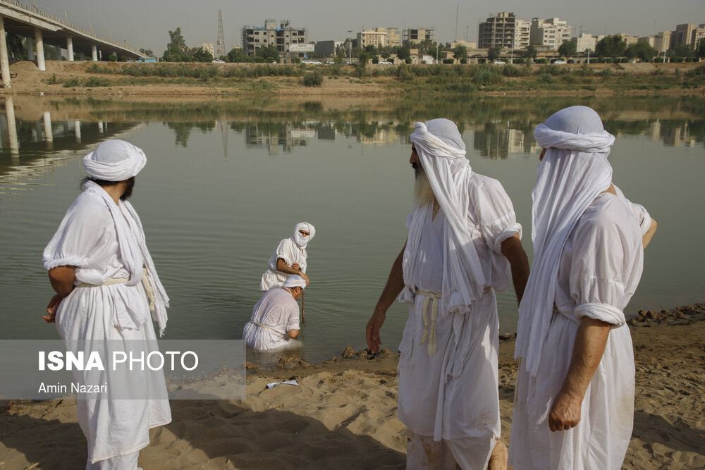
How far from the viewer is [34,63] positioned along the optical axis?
5384 centimetres

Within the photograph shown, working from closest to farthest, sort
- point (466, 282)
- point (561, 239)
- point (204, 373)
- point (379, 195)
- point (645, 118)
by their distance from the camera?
point (561, 239)
point (466, 282)
point (204, 373)
point (379, 195)
point (645, 118)

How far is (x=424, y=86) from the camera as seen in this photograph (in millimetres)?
56688

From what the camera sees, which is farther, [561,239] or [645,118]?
[645,118]

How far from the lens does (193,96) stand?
47.4m

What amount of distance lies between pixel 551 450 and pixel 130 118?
31.0m

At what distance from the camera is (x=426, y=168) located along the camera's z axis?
8.96 ft

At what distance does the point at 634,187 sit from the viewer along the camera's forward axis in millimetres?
13328

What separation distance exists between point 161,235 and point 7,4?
4982 cm

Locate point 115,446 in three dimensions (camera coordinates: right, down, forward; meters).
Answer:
(-1.12, 1.00, 2.67)

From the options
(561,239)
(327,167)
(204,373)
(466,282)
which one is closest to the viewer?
(561,239)

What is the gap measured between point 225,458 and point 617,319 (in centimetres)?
221

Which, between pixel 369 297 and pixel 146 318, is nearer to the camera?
pixel 146 318

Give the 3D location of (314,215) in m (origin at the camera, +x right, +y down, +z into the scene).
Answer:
(-0.73, -0.37, 10.87)

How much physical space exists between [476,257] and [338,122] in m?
27.1

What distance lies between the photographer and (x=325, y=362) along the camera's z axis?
5.59 m

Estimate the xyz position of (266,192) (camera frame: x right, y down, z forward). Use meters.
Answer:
(-1.97, -0.98, 12.91)

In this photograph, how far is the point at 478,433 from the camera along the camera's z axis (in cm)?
263

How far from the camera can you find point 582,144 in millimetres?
2133

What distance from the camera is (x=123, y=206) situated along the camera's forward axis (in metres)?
2.82

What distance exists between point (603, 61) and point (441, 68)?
30.2 metres

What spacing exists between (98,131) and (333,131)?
991 cm

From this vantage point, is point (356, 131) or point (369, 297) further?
point (356, 131)
